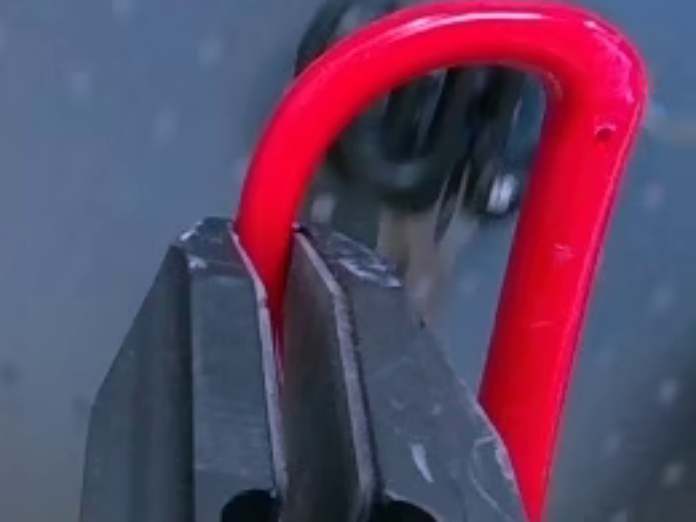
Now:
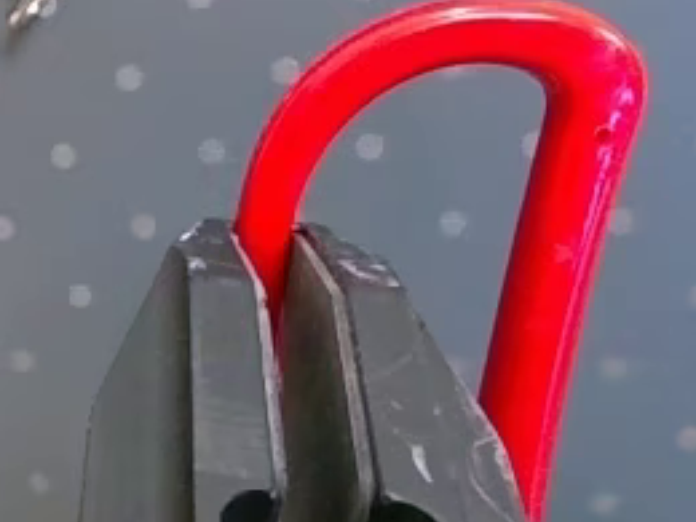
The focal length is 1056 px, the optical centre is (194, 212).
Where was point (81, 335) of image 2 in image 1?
out of view
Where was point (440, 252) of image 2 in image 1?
out of view
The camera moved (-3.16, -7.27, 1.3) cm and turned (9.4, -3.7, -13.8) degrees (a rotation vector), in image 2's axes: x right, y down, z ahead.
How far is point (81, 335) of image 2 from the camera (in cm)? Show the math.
Match in image 1: out of view, so can't triangulate
Depth ~ 25.2 cm
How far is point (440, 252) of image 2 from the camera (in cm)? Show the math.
Match in image 1: out of view, so can't triangulate
Depth ~ 22.6 cm
